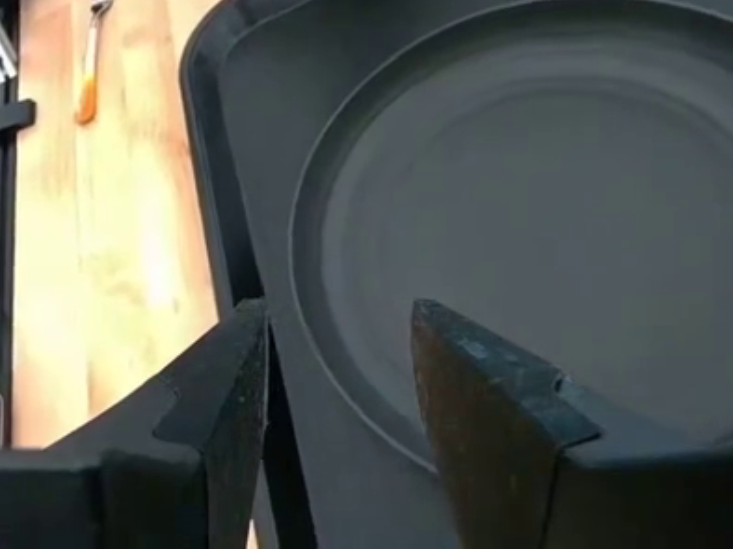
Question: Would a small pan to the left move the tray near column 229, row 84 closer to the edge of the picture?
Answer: No.

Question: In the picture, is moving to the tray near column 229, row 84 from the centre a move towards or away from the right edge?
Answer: Away from.

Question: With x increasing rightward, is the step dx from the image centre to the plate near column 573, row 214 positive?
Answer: Yes.

